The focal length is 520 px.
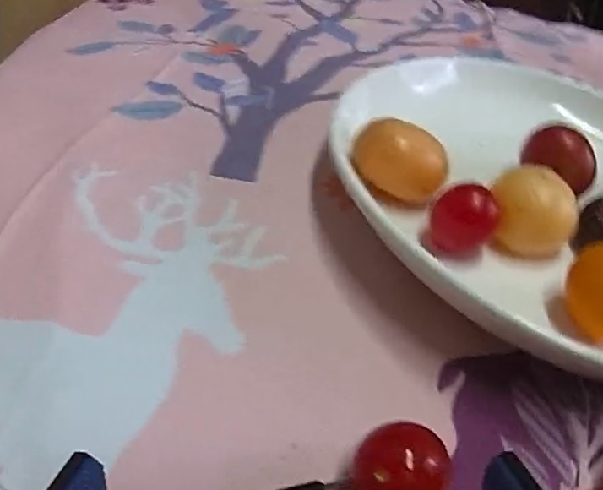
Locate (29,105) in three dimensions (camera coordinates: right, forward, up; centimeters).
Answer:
(-17.8, 30.3, 9.8)

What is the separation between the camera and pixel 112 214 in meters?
0.22

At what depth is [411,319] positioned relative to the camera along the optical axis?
195mm

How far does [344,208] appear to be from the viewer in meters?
0.24

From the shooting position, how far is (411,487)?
0.406 ft

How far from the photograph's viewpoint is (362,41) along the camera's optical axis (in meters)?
0.41

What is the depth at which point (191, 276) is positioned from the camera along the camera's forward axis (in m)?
0.20

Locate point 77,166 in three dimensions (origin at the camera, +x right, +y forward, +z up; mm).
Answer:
(-114, 248, 43)

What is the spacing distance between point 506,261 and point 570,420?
0.07m

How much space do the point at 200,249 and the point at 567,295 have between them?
14.9cm

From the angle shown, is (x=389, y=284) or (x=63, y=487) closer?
(x=63, y=487)

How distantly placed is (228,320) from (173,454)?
0.184 feet

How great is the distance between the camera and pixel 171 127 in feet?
0.95

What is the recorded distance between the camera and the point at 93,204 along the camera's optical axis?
0.746 ft

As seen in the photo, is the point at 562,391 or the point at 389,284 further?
the point at 389,284

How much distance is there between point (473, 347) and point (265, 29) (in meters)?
0.33

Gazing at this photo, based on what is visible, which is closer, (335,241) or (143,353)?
(143,353)

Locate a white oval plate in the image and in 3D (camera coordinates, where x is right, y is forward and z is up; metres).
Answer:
[384, 100], at (0.046, 0.278, 0.081)

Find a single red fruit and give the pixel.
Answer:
(400, 470)
